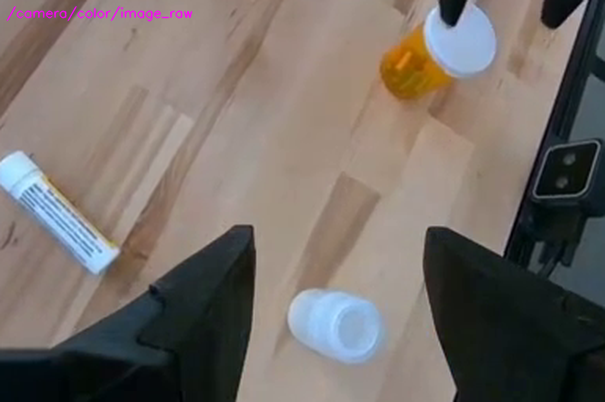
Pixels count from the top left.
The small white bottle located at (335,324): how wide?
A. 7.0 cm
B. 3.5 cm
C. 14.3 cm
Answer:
B. 3.5 cm
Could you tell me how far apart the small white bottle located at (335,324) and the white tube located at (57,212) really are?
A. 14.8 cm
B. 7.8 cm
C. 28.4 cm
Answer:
A. 14.8 cm
